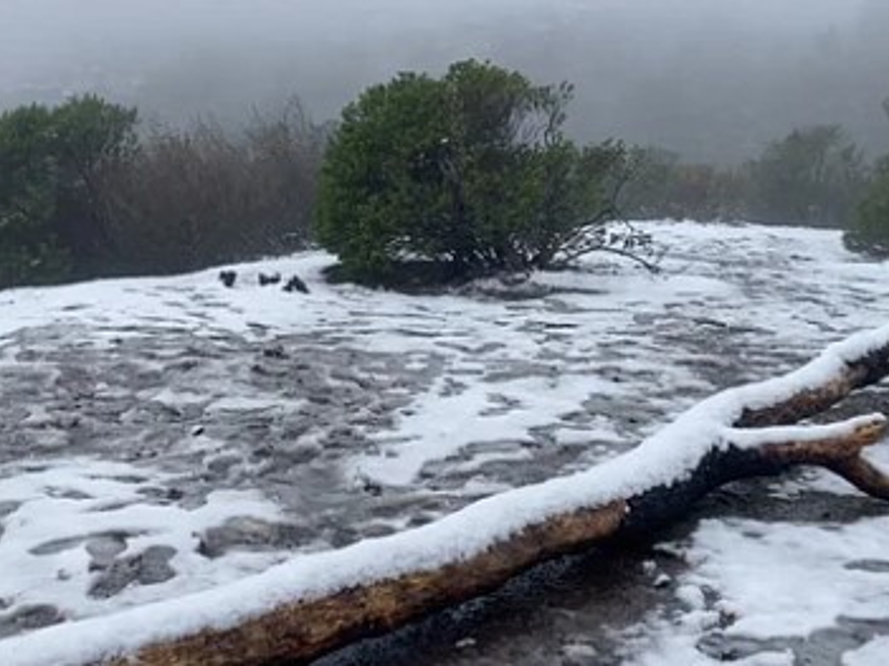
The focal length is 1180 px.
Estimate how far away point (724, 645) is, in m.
3.40
